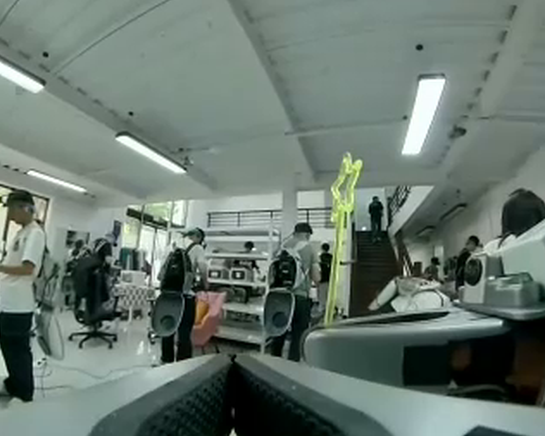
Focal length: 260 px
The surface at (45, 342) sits 54.9 inches from the camera.
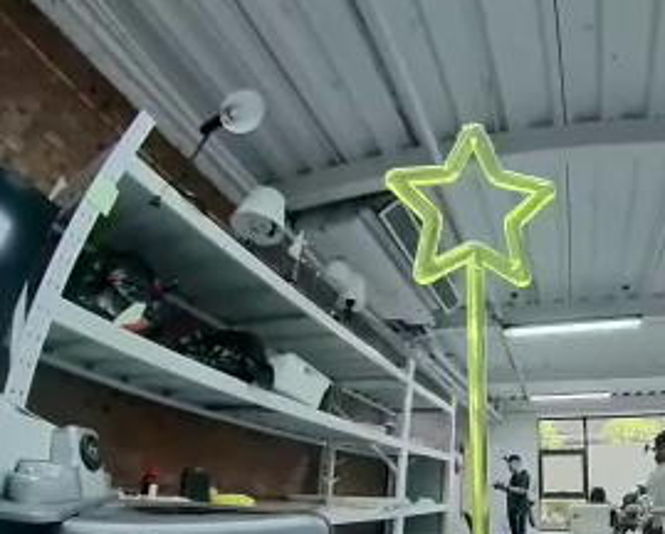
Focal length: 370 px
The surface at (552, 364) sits 170.2 inches from the camera.
